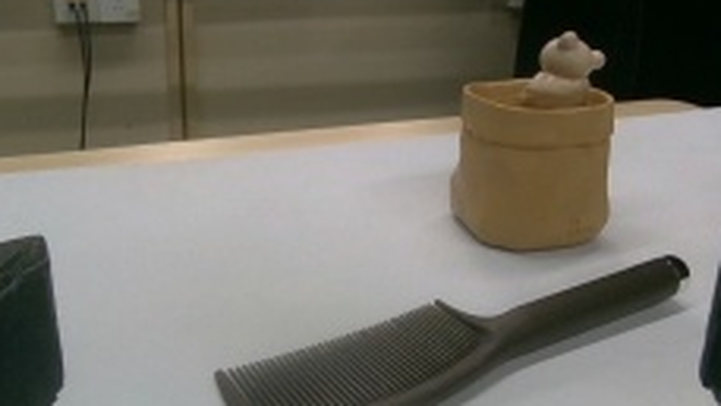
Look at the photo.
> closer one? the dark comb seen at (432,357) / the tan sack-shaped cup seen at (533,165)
The dark comb
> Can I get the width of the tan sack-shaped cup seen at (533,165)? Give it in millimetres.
73mm
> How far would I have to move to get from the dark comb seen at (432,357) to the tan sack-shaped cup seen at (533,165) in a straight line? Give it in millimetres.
126mm
